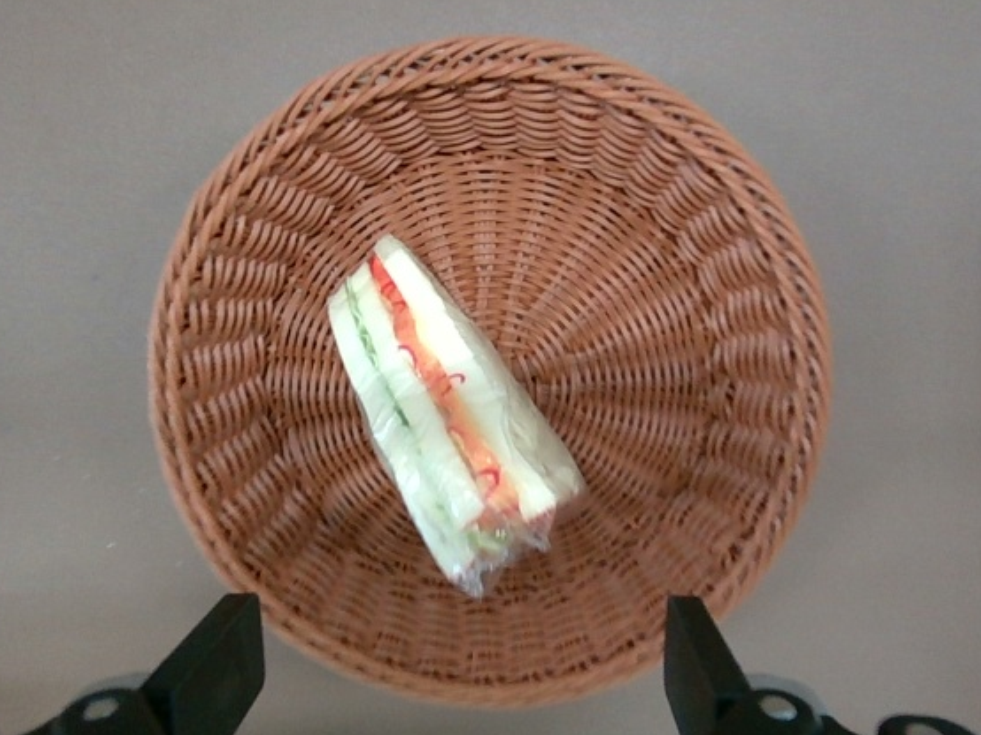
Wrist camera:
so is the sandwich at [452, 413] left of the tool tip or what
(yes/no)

Yes

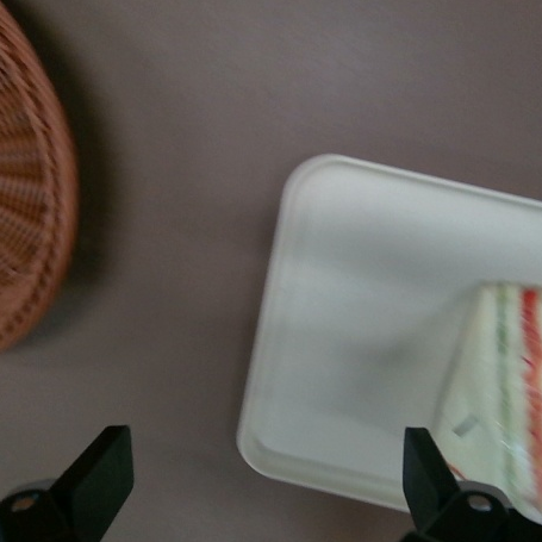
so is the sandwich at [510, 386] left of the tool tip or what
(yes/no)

No

